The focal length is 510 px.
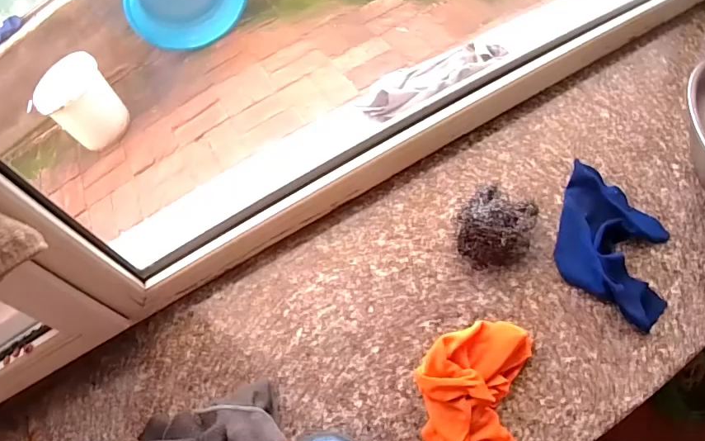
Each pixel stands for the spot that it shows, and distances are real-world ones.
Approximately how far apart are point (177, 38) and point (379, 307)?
1880 mm

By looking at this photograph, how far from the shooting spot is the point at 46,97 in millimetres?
1651

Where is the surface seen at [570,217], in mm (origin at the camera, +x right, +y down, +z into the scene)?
(280, -7, 607)

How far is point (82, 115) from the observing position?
1.779 meters

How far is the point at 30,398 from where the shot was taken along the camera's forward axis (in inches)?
24.78

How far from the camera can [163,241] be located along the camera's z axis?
664mm

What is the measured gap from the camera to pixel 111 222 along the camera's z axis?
5.744ft

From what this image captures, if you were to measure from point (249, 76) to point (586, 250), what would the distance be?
1700 mm

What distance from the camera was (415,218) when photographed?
67.3 cm

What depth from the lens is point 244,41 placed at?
6.832ft

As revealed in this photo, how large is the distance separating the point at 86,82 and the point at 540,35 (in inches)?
65.49

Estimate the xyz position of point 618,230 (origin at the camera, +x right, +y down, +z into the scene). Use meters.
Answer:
(0.345, 0.007, 0.590)

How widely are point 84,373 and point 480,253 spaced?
22.43 inches

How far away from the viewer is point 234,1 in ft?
6.751

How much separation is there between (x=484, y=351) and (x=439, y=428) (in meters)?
0.097

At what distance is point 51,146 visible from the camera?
2075 millimetres

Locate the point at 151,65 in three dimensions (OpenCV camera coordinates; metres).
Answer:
(-0.891, -0.720, 2.104)
